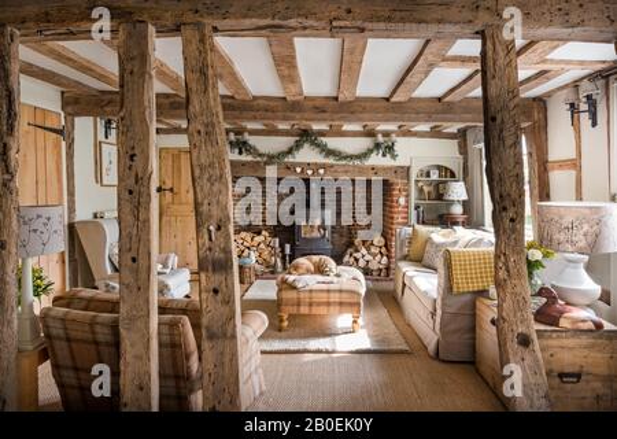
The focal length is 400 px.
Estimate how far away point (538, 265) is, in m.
2.744
